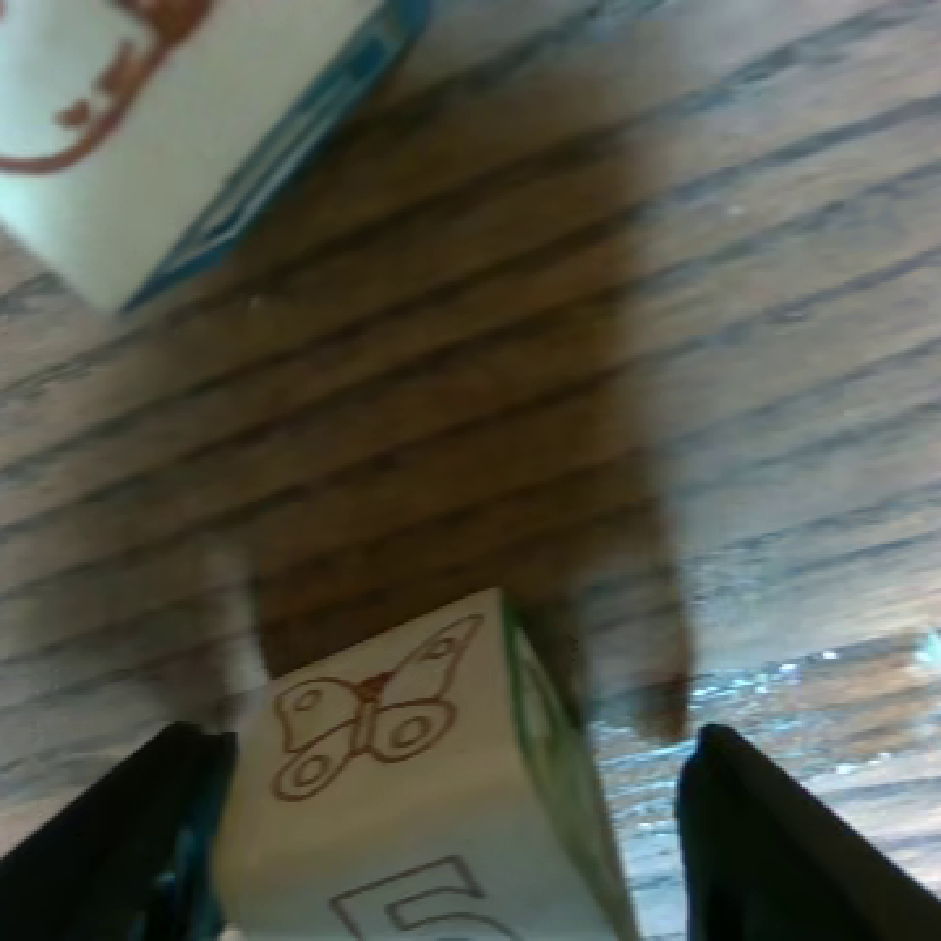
Given the wrist camera frame, should the end effector be moved up or down to point directly at the butterfly drawing near (382, 717)?
=> That's a move up.
